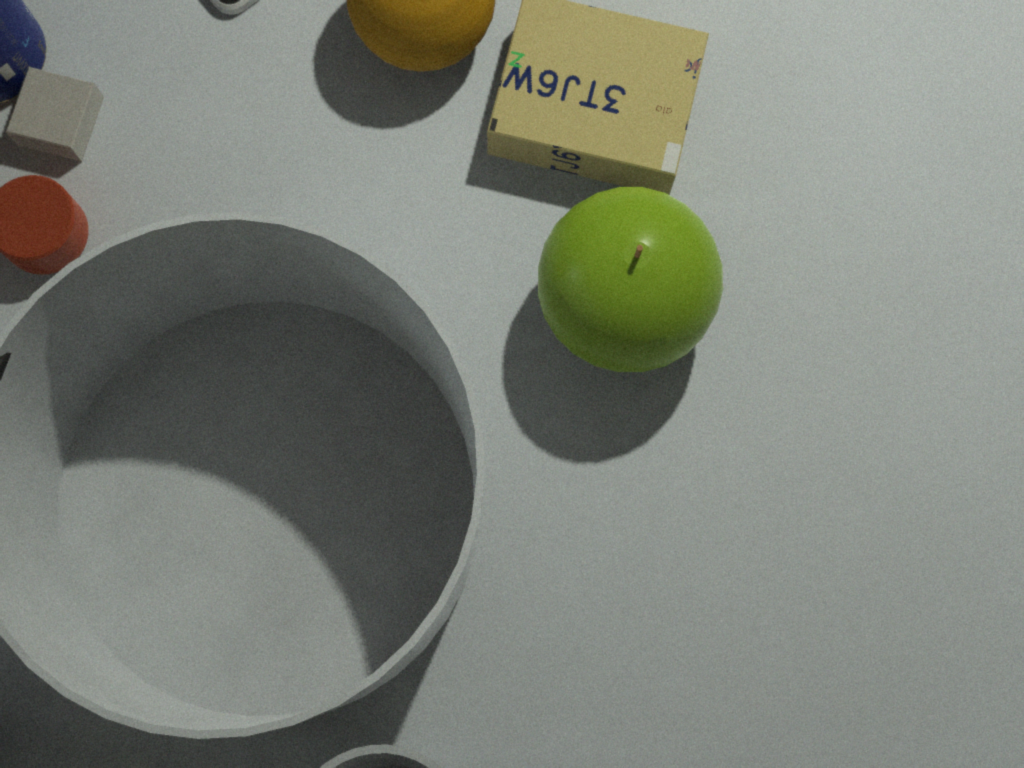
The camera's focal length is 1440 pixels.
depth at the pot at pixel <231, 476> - 26 in
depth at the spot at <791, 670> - 25 in
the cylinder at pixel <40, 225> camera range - 26 in
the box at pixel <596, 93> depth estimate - 26 in
